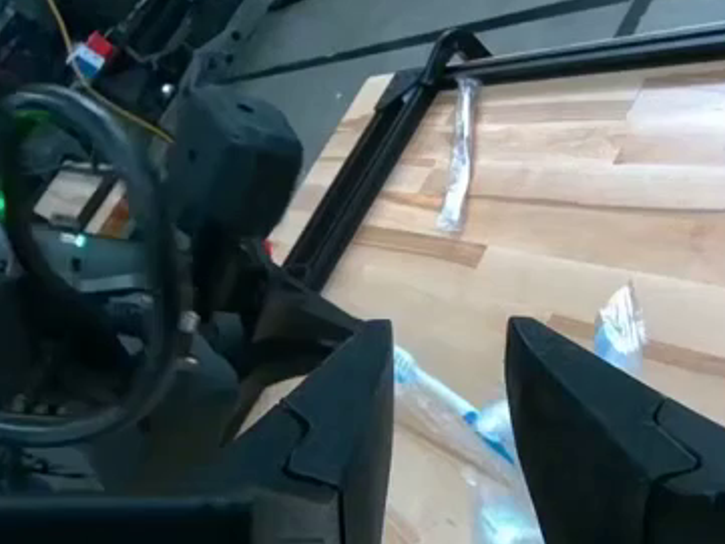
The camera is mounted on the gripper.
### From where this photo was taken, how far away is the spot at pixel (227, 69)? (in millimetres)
Approximately 4891 millimetres.

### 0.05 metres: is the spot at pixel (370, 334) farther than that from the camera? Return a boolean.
true

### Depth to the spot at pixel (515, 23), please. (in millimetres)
Somewhere near 2459 millimetres.

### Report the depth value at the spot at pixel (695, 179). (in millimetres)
The depth is 438 millimetres.

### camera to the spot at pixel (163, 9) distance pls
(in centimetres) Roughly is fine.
Its depth is about 414 centimetres.

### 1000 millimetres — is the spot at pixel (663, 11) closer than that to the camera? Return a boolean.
false

